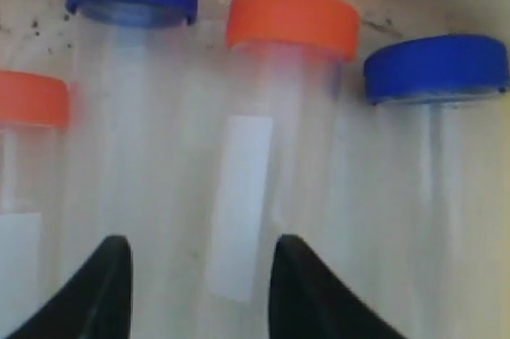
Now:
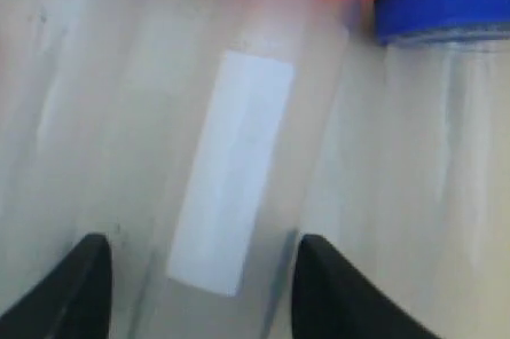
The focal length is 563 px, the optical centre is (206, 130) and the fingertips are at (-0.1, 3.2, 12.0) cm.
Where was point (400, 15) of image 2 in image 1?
[381, 83]
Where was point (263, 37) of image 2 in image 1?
[266, 102]
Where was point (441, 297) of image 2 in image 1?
[428, 304]
